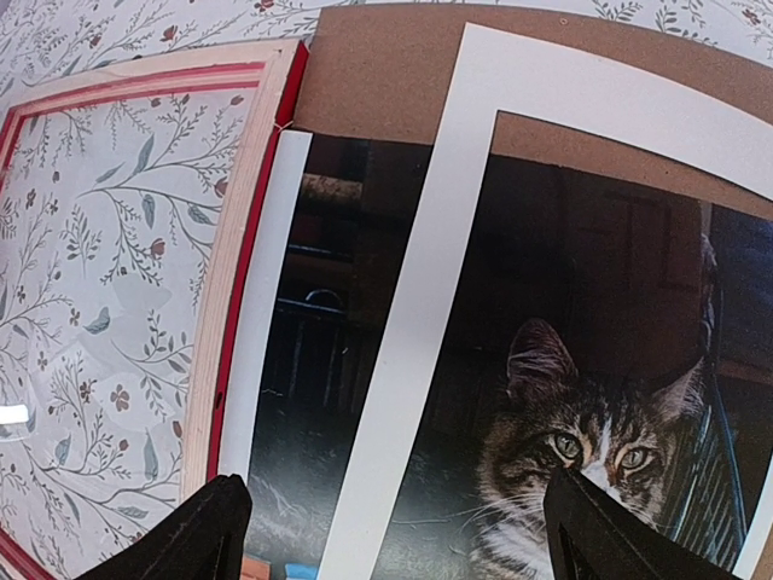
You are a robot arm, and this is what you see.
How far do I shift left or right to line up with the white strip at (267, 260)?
Left: 0.058 m
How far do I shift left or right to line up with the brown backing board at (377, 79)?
Left: 0.006 m
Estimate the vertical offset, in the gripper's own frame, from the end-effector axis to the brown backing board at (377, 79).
Up: 0.102 m
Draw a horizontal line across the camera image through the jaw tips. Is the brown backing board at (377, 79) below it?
No
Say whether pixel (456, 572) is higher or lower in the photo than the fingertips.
Lower
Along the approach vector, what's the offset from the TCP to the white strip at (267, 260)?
Around 0.114 m
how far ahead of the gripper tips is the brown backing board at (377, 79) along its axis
Around 0.157 m
